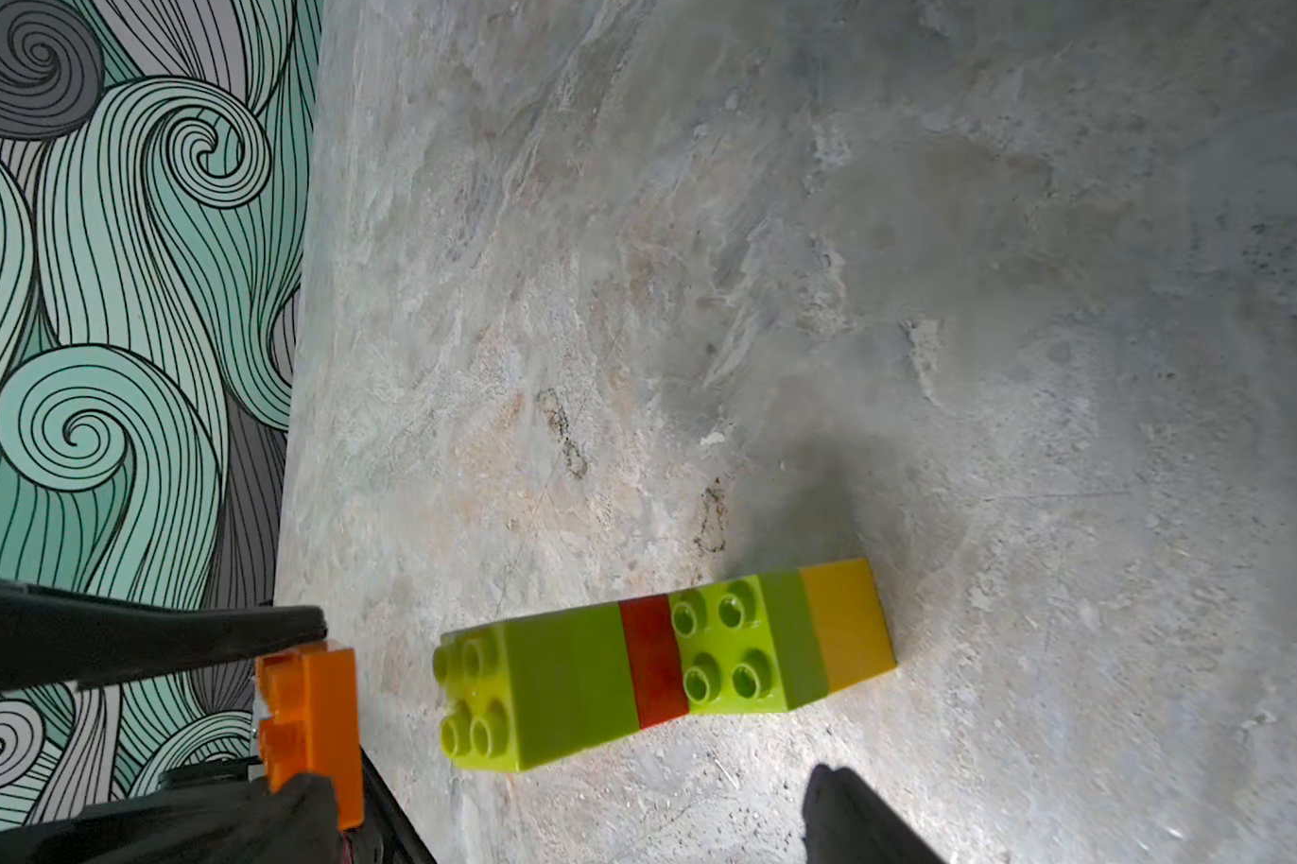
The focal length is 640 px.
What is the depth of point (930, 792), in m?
0.18
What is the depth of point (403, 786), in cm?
43.9
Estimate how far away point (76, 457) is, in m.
0.64
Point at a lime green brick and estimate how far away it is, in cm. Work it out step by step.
Location: (536, 682)
Opposite edges: (449, 706), (629, 676)
Size in pixels = sqrt((629 - 449)**2 + (706 - 676)**2) = 182 px
Real size ~ 4.7 cm
Depth = focal length * real size / size in pixels = 640 * 4.7 / 182 = 16.5 cm
